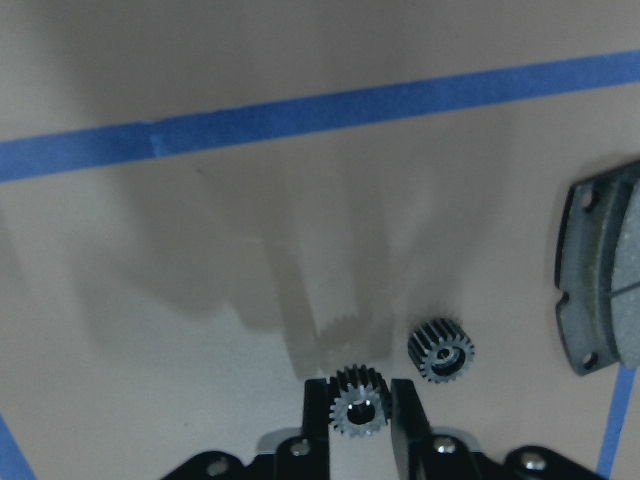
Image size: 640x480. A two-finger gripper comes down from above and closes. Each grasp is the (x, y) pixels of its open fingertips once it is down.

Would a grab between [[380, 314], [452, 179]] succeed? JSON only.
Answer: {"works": false, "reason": "misses"}

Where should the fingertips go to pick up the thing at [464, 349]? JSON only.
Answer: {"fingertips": [[388, 380], [486, 310]]}

